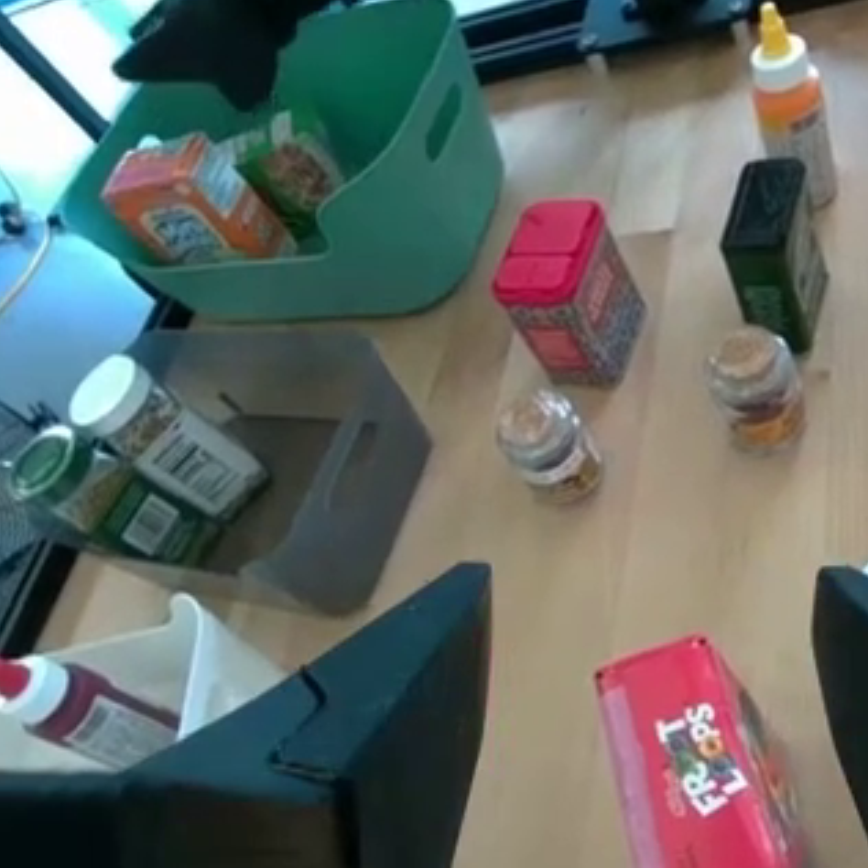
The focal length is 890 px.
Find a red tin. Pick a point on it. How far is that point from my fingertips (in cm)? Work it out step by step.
Where the fingertips would meet: at (650, 603), depth ~ 11.0 cm
Red tin: at (569, 289), depth ~ 43.5 cm
Forward = object depth - fingertip depth = 43.5 - 11.0 = 32.5 cm
Right of the fingertips ~ -0.9 cm
Down from the fingertips ~ -9.6 cm
Total distance = sqrt(forward**2 + right**2 + down**2) = sqrt(32.5**2 + (-0.9)**2 + (-9.6)**2) = 33.9 cm
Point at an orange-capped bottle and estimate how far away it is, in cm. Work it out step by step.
Position in the image: (786, 105)
Edge pixels: (757, 110), (825, 99)
Apparent span = sqrt((825 - 757)**2 + (110 - 99)**2) = 69 px
Real span ~ 3.4 cm
Distance from the camera = focal length * real span / apparent span = 890 * 3.4 / 69 = 43.9 cm
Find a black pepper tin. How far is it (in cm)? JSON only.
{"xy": [773, 254], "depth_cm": 40.0}
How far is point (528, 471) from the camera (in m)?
0.44
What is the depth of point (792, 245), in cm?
40.7
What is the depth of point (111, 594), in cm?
55.0
